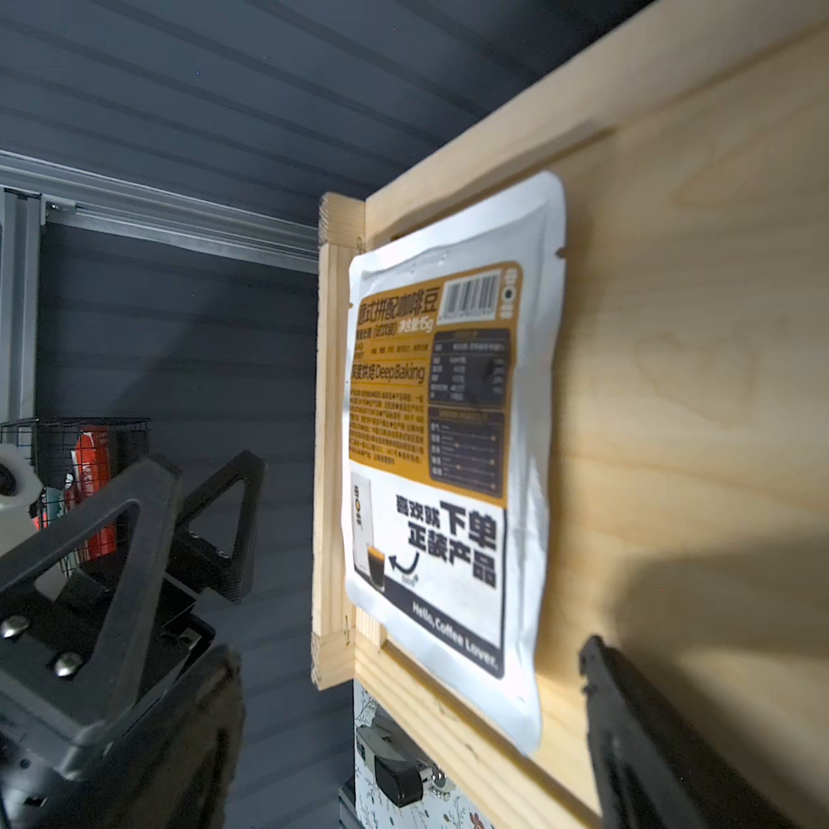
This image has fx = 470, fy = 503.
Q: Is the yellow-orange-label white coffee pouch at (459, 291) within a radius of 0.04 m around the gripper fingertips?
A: no
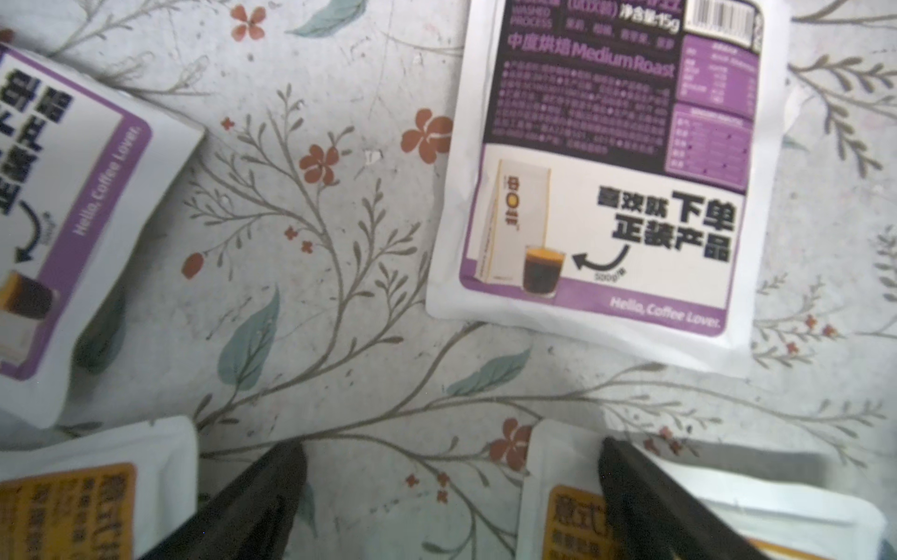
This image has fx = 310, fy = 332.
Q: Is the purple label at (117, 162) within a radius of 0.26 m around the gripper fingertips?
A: yes
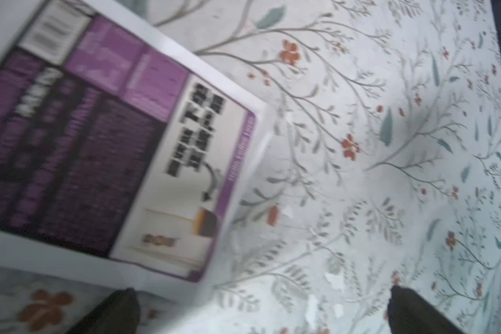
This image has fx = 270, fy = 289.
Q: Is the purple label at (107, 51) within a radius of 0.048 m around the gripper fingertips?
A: no
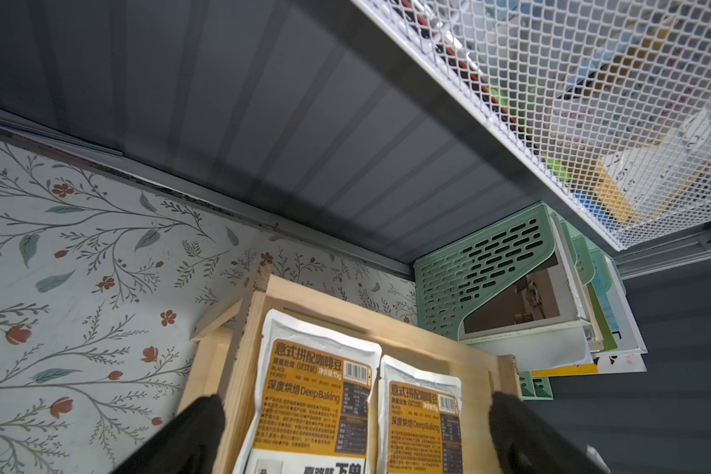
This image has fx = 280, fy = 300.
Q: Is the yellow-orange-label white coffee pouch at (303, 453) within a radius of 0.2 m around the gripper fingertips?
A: yes
